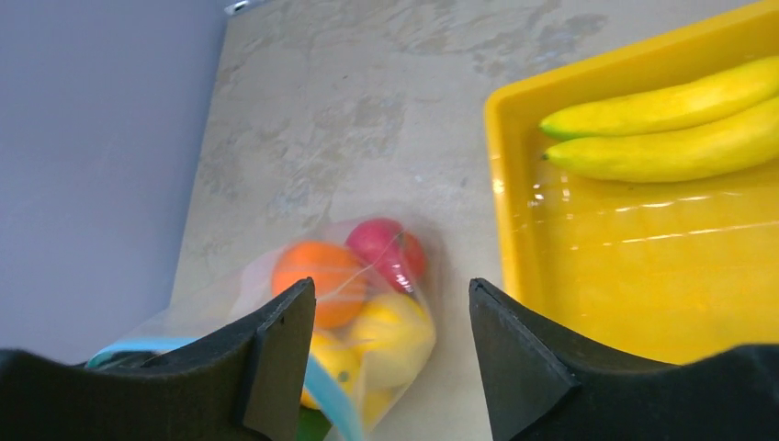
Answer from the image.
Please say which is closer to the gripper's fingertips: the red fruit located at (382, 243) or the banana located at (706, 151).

red fruit

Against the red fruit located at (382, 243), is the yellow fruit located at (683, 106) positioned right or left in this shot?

right

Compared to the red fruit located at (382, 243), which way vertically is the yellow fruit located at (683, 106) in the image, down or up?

up

